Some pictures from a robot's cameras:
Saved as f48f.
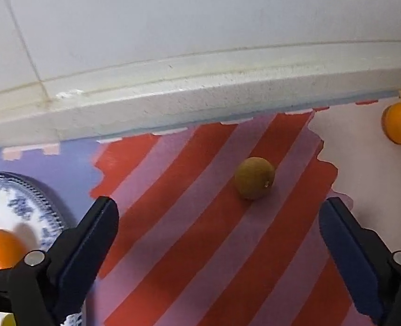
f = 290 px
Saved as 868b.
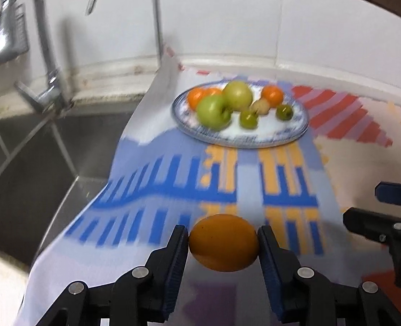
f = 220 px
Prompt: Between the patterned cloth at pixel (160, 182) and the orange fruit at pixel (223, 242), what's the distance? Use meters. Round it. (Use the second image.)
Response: Just about 0.14 m.

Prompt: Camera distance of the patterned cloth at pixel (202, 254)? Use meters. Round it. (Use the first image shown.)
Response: I'd estimate 0.17 m.

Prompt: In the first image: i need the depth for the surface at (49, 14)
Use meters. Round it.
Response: 0.15 m or so.

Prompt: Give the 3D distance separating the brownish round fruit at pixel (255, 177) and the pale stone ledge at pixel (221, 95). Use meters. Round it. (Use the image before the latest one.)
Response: Around 0.07 m, point to point.

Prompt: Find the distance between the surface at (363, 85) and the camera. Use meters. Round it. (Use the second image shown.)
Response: About 0.40 m from the camera.

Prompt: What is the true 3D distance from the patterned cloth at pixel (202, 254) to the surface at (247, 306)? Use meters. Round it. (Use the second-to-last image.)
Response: I get 0.04 m.

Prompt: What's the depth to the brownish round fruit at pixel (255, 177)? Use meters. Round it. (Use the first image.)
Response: Depth: 0.18 m.

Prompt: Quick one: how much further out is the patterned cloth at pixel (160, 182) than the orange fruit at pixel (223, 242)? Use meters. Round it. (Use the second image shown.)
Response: My estimate is 0.13 m.

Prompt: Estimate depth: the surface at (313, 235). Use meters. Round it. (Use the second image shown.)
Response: Depth: 0.18 m.

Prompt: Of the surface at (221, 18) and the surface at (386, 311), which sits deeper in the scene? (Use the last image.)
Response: The surface at (221, 18), I'd say.

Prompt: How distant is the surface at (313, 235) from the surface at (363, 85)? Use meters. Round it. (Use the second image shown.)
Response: Looks like 0.43 m.

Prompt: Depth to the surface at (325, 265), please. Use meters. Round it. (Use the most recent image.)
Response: I'd say 0.15 m.

